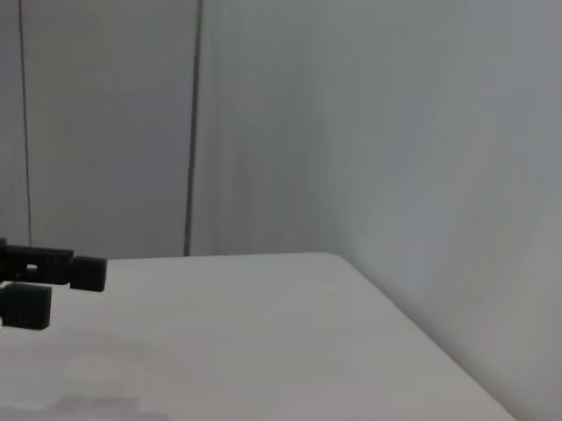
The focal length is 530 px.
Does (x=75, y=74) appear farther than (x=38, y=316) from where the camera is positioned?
Yes

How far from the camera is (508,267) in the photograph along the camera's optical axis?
1.460 ft

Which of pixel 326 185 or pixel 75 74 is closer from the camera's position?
pixel 326 185

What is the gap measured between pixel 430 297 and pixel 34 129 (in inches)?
30.44

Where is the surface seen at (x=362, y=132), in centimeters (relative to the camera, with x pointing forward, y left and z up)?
(61.7, -8.7, 9.2)

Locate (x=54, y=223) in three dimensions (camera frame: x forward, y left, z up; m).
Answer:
(1.044, 0.453, -0.022)

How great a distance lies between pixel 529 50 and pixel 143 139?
786 millimetres

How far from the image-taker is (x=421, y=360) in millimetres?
484

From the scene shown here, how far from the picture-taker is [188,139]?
3.541 ft

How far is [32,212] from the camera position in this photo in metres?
1.02

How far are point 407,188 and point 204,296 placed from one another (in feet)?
0.78

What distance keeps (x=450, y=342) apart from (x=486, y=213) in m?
0.13

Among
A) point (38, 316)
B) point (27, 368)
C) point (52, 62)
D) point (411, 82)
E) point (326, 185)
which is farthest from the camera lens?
point (52, 62)

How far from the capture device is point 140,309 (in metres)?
0.50

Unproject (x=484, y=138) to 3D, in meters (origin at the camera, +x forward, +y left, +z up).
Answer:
(0.461, -0.170, 0.064)

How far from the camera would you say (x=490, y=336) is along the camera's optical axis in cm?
46.5

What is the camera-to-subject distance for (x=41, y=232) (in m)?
1.04

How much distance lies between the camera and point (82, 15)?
36.56 inches

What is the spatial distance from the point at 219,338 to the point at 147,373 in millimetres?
75

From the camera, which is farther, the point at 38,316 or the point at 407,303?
the point at 407,303

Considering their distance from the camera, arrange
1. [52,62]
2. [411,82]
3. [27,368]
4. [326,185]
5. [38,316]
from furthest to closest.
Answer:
[52,62] > [326,185] > [411,82] > [27,368] > [38,316]

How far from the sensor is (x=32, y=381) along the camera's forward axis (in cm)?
39.3

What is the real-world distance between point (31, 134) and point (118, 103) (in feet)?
0.54
